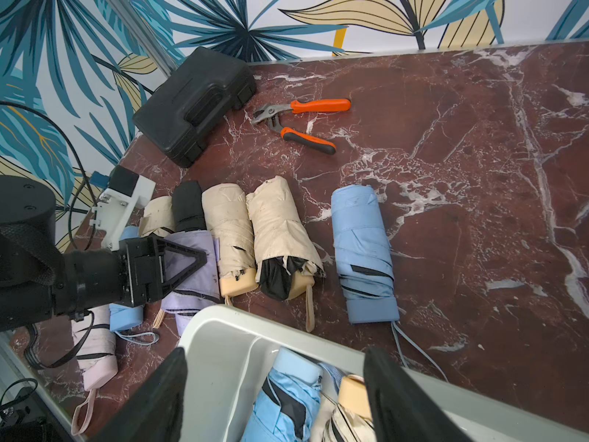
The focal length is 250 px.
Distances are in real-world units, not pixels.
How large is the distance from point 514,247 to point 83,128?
0.843 m

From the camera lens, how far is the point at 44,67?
482mm

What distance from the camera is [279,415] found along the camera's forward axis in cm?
24.3

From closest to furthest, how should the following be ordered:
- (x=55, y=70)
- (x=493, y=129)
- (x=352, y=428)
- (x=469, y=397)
(x=469, y=397) → (x=352, y=428) → (x=493, y=129) → (x=55, y=70)

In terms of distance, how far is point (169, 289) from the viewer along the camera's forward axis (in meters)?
0.279

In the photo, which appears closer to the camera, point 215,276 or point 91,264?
point 91,264

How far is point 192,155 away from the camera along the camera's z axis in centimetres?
48.7

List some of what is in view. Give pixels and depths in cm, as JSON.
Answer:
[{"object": "blue umbrella", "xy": [285, 402], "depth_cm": 24.8}]

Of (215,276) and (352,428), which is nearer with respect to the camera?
(352,428)

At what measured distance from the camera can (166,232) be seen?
408mm

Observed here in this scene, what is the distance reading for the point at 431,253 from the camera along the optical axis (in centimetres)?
31.5

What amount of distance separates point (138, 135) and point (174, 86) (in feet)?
0.580

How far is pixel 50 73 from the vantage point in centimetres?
49.1

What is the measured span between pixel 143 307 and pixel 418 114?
526mm

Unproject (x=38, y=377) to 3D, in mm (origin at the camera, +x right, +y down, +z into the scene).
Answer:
(-451, 256, 404)

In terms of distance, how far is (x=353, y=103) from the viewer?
44.2cm

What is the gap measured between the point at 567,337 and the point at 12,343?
2.787 feet

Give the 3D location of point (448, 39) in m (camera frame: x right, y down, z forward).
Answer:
(0.263, -0.292, 0.445)
